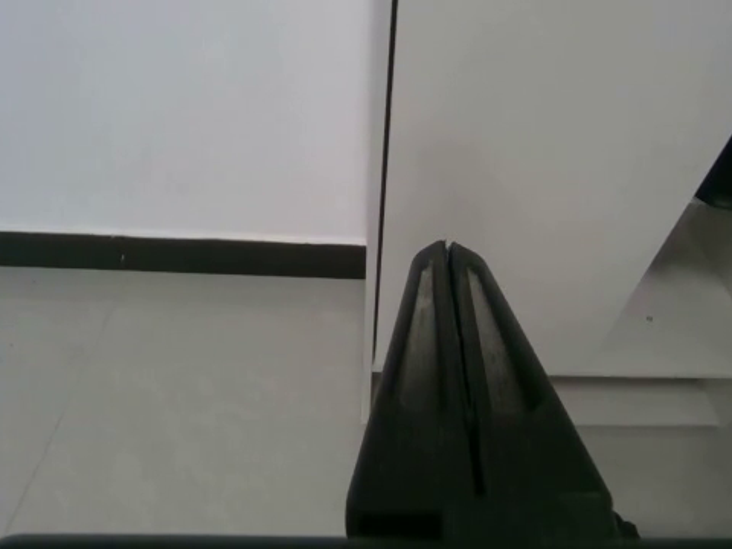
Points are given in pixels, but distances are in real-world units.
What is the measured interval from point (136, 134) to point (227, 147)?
0.411 ft

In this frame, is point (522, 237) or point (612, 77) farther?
point (522, 237)

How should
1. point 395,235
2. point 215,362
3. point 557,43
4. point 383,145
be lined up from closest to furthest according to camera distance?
1. point 557,43
2. point 383,145
3. point 395,235
4. point 215,362

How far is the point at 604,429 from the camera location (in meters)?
0.721

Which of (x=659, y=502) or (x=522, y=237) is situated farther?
(x=659, y=502)

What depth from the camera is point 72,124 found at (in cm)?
71.7

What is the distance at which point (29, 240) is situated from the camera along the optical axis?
0.859 meters

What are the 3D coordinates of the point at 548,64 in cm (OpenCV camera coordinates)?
(12.2, -14.1, 32.4)

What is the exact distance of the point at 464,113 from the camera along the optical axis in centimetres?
35.0

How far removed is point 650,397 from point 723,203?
37.0cm

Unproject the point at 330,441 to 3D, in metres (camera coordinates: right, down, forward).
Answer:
(-0.050, 0.236, 0.705)

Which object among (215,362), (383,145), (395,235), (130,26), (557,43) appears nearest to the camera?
(557,43)

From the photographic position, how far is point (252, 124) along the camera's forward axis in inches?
27.66

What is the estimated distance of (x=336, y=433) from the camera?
712 millimetres

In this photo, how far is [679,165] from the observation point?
1.245 ft

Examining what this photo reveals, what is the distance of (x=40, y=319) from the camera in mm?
833

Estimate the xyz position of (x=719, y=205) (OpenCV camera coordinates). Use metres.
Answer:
(0.358, -0.071, 0.474)

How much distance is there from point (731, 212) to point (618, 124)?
0.505 m

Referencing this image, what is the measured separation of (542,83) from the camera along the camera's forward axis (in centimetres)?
33.3

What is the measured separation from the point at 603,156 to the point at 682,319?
0.421 meters

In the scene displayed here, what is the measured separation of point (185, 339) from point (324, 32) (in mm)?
504

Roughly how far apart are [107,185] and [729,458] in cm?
103.0

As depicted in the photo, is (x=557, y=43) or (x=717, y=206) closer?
(x=557, y=43)
